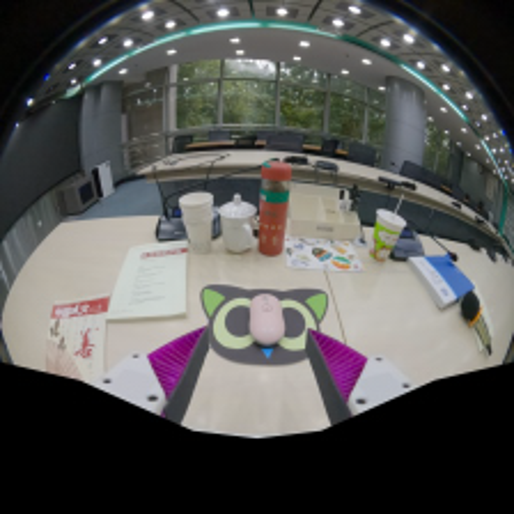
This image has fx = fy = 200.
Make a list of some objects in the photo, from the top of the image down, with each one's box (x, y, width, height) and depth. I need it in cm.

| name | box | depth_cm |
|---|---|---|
| red bottle | [259, 161, 32, 96] | 38.7 |
| white lidded mug | [220, 193, 37, 59] | 43.3 |
| white lidded mug | [179, 193, 34, 62] | 41.8 |
| beige storage box | [289, 193, 71, 48] | 57.3 |
| white paper cup | [179, 193, 34, 27] | 41.3 |
| white paper cup | [369, 209, 37, 53] | 41.5 |
| white paper cup | [184, 216, 27, 39] | 46.7 |
| sticker sheet | [285, 236, 78, 37] | 51.2 |
| white paper document | [108, 241, 80, 78] | 40.5 |
| cat-shaped mouse pad | [200, 285, 128, 80] | 36.5 |
| pink computer mouse | [250, 294, 35, 52] | 29.6 |

